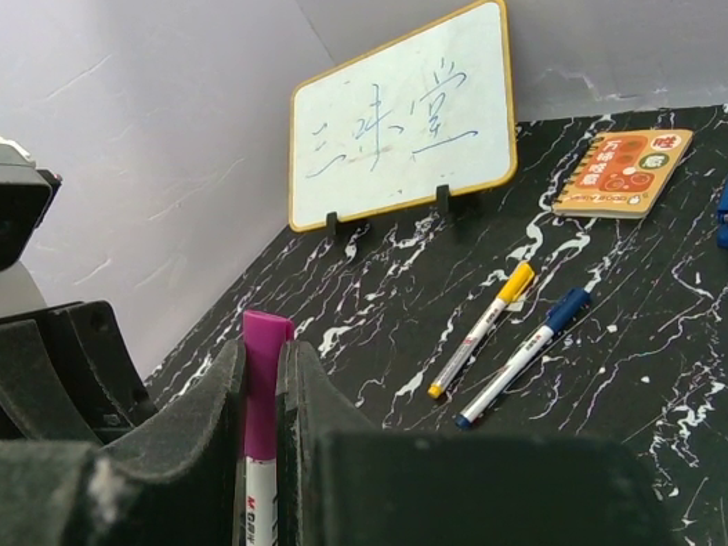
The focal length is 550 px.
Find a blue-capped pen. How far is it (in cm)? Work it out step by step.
Position in the image: (578, 297)
Edge pixels: (457, 423), (585, 290)
Span in pixels = √((585 - 457)² + (423 - 290)²) = 185 px
Physical span ≈ 14.0 cm
Depth = focal length × physical span / span in pixels = 550 × 14.0 / 185 = 41.6 cm
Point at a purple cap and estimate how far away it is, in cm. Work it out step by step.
Position in the image: (267, 332)
Edge pixels: (268, 314), (268, 459)
Span in pixels = 459 - 314 = 145 px
Physical span ≈ 4.0 cm
Depth = focal length × physical span / span in pixels = 550 × 4.0 / 145 = 15.2 cm
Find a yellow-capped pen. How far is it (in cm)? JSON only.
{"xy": [515, 285], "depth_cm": 45.0}
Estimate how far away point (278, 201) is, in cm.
82.3
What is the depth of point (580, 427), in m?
0.345
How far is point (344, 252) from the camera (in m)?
0.660
